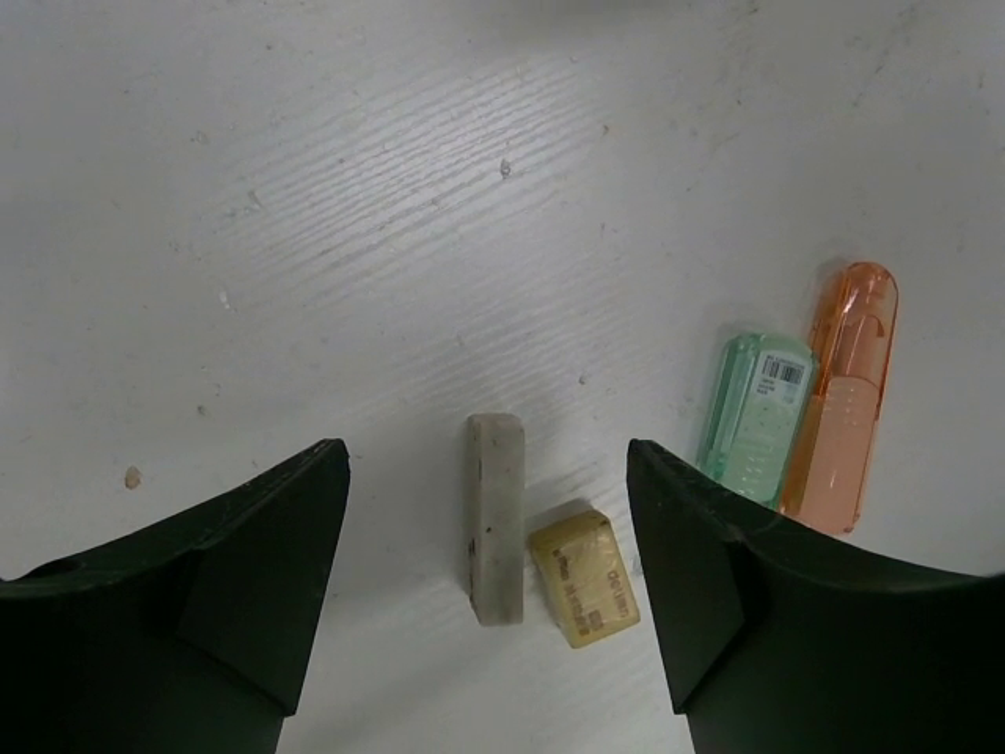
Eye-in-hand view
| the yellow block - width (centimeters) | 2.2 |
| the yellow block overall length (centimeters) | 3.4 |
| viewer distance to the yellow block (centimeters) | 17.1 |
